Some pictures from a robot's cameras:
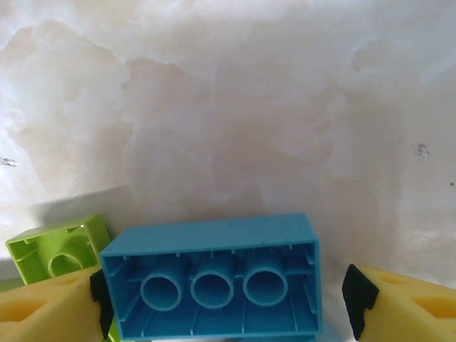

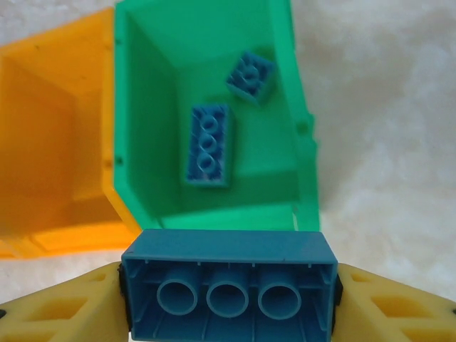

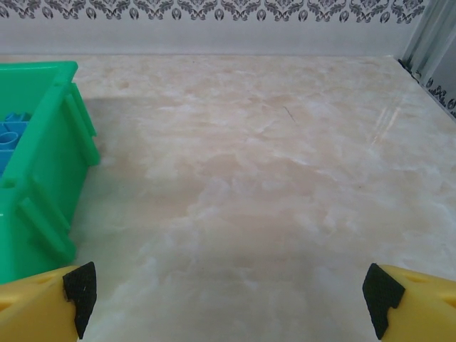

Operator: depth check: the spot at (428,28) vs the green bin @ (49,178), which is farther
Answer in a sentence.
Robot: Of the spot at (428,28) and the green bin @ (49,178), the one sitting further away is the spot at (428,28).
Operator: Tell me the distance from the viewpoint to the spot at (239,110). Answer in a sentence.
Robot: The spot at (239,110) lies at roughly 30.8 centimetres from the camera.
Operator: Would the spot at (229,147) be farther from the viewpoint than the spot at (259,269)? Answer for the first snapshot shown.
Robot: Yes
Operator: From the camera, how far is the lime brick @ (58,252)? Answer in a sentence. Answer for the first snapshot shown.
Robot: The camera sees the lime brick @ (58,252) at a depth of 9.7 centimetres.
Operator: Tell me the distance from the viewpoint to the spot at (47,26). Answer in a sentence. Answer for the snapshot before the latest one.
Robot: The image puts the spot at (47,26) at a depth of 34.7 centimetres.
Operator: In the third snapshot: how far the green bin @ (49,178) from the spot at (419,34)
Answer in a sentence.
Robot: distance from the green bin @ (49,178) to the spot at (419,34) is roughly 50.6 centimetres
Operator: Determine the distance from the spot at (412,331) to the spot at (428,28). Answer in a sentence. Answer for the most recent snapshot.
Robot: The estimated distance from the spot at (428,28) to the spot at (412,331) is 47.6 centimetres.
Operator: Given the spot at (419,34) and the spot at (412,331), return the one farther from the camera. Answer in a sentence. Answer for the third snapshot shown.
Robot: Seen from the camera, of the spot at (419,34) and the spot at (412,331) the further one is the spot at (419,34).
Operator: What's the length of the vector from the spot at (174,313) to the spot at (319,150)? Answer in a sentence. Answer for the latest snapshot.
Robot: Taking depth into account, the spot at (174,313) and the spot at (319,150) are 18.8 centimetres apart.
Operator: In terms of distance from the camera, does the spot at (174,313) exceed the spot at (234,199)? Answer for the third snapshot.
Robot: No
